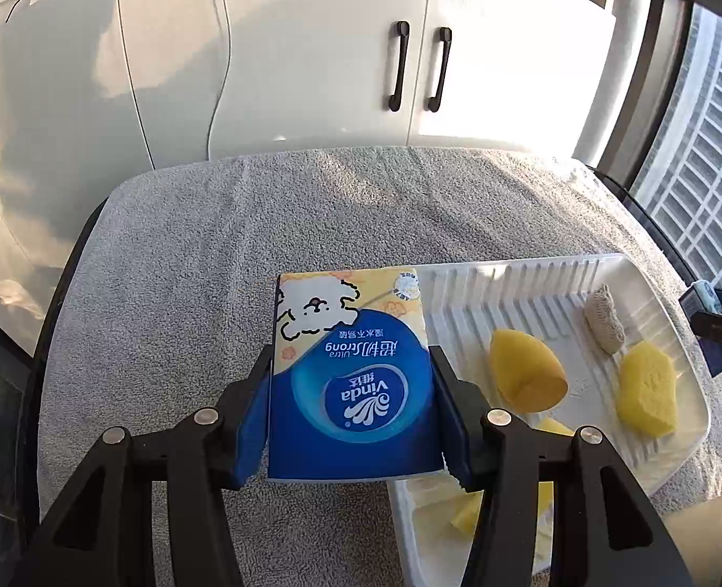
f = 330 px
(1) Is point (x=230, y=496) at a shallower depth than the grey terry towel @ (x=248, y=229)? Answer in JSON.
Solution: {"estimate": true}
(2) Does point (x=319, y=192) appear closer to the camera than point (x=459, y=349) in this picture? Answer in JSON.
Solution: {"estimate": false}
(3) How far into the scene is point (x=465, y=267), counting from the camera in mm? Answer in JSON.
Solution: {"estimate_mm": 211}
